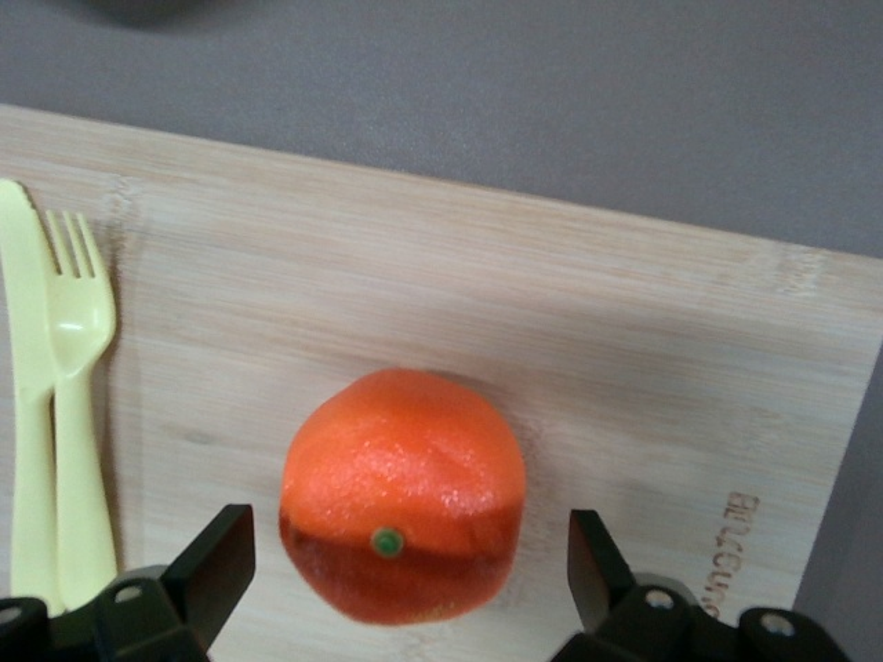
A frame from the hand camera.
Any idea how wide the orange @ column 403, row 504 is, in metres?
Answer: 0.068 m
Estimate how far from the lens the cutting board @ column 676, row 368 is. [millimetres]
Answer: 178 mm
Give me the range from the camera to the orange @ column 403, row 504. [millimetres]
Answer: 137 mm
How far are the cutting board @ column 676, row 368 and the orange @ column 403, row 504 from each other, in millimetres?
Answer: 102 mm
